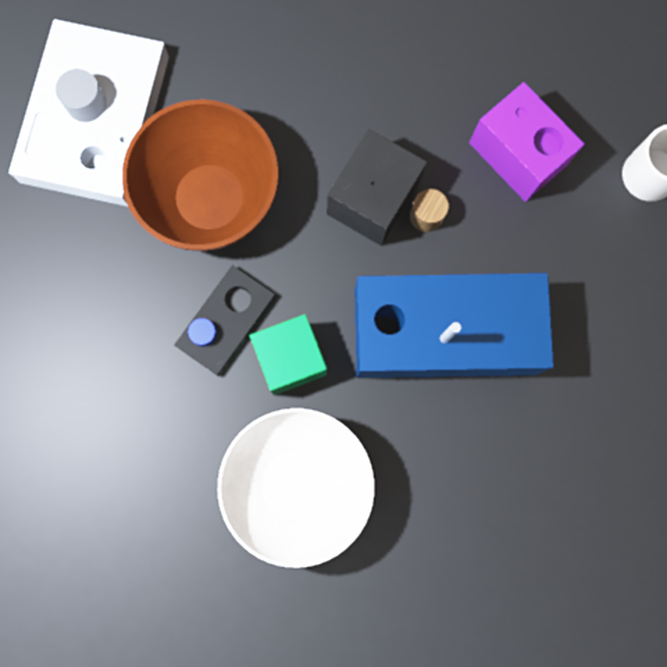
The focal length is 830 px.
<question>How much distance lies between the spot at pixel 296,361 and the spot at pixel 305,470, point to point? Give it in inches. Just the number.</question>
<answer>5</answer>
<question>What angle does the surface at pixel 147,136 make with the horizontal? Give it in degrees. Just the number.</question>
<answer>74</answer>
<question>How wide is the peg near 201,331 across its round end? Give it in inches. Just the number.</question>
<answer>1</answer>
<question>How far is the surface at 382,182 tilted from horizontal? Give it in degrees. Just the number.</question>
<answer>1</answer>
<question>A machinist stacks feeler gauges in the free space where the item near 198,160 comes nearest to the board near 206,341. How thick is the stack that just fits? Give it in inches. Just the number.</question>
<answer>1</answer>
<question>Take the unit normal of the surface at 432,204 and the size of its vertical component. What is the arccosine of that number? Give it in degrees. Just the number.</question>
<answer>0</answer>
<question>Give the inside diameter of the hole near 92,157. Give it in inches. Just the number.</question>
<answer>1</answer>
